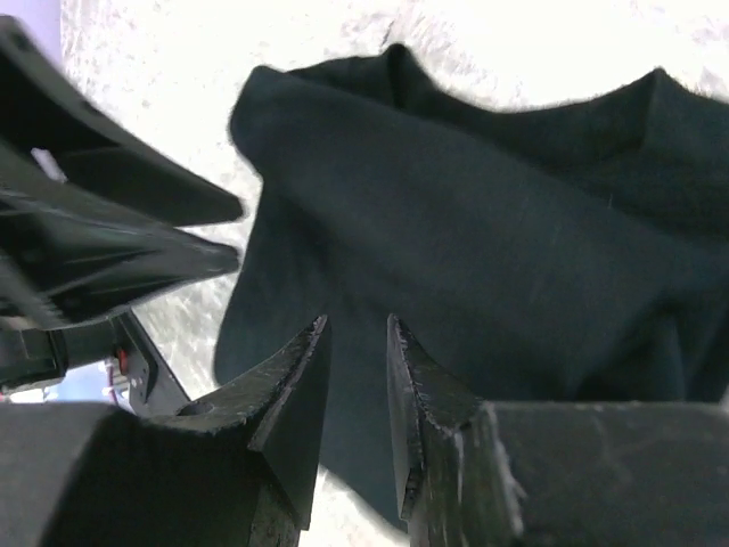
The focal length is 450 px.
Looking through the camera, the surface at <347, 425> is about 22.9 cm away.
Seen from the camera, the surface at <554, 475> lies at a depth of 3.0 cm.
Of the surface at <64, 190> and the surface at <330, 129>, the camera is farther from the surface at <330, 129>.
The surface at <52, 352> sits 48.3 cm from the camera.
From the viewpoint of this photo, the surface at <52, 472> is 3.1 cm away.
